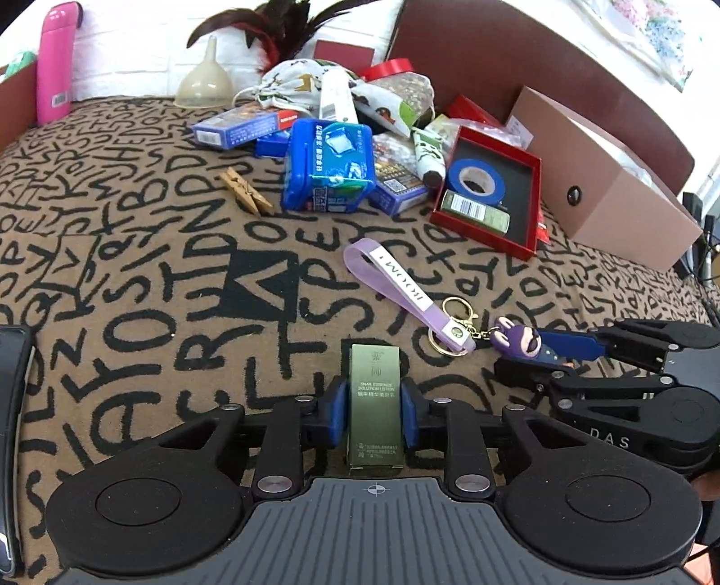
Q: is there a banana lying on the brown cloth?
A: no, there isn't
Q: Compared with the lettered cloth at <134, 269>, is the spot at <506, 177> farther from the camera?
A: yep
Q: How far is the green box at <373, 405> from the lettered cloth at <134, 269>?
A: approx. 165 mm
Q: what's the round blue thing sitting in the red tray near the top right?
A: a roll of blue tape
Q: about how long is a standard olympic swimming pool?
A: an olympic swimming pool is 50 metres long.
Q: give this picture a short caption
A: gripper holding a small box over a cluttered, letter-covered surface
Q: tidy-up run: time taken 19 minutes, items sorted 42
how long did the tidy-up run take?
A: 19 minutes
